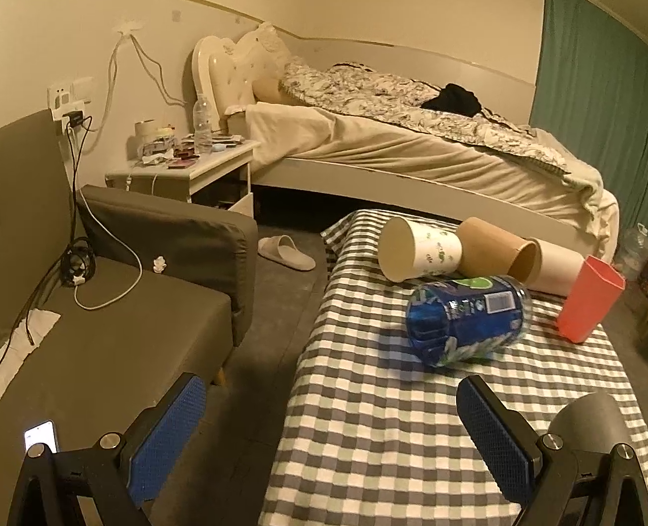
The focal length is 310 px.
* **farther of the white printed paper cup at (x=419, y=253) and the grey sofa at (x=94, y=328):** The grey sofa
* **nearest pick (pixel (x=304, y=293), the brown paper cup at (x=496, y=253)):** The brown paper cup at (x=496, y=253)
* **more distant of the plain white cup at (x=558, y=271) / the coral plastic cup at (x=587, y=303):** The plain white cup
* **more distant of the checked tablecloth at (x=391, y=447) / pixel (x=413, y=193):** Pixel (x=413, y=193)
* **closer: pixel (x=213, y=74) or pixel (x=398, y=300):** Pixel (x=398, y=300)
